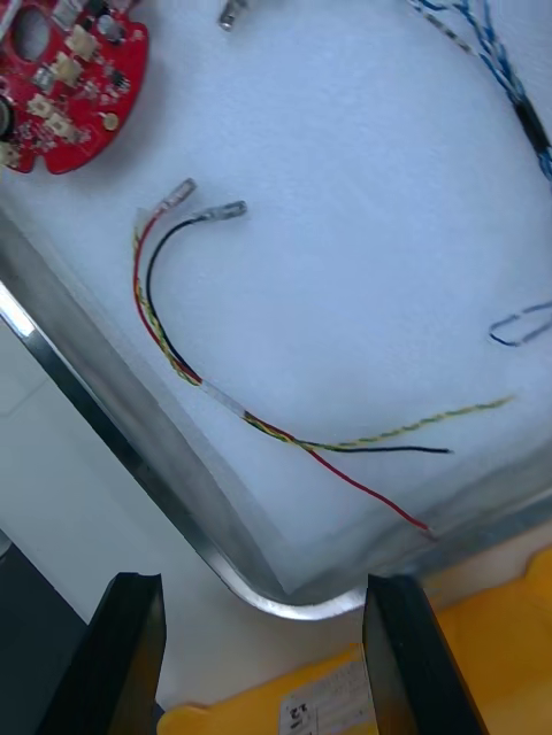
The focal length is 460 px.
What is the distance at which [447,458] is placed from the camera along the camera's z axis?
0.194m

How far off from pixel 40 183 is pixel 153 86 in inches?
2.56

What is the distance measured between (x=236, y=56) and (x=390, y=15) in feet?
0.185

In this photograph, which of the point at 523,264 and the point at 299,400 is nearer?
the point at 523,264

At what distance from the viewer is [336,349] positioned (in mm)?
192

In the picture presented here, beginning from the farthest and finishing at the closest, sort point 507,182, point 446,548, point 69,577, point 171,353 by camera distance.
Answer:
1. point 69,577
2. point 171,353
3. point 446,548
4. point 507,182

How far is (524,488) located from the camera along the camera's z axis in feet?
0.579

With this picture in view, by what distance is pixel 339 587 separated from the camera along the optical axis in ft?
0.660

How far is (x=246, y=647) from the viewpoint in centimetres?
26.0

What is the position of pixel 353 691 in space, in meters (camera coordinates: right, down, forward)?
(0.043, 0.159, 0.219)

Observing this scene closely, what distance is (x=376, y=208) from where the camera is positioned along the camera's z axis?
0.174 metres

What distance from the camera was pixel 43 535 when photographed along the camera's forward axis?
0.873 feet

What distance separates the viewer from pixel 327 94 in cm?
16.7

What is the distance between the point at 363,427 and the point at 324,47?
0.149 meters

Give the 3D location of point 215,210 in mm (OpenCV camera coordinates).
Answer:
(-21, -64, 186)

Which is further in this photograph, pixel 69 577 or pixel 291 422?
pixel 69 577

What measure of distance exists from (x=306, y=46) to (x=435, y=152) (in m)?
0.061

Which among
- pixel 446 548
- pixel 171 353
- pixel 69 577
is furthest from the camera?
pixel 69 577

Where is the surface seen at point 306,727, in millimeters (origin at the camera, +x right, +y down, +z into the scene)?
(20, 176, 218)

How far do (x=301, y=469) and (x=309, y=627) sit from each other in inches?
4.10

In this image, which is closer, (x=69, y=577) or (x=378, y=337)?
(x=378, y=337)

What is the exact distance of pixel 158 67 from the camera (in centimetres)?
17.5

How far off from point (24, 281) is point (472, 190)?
185 millimetres
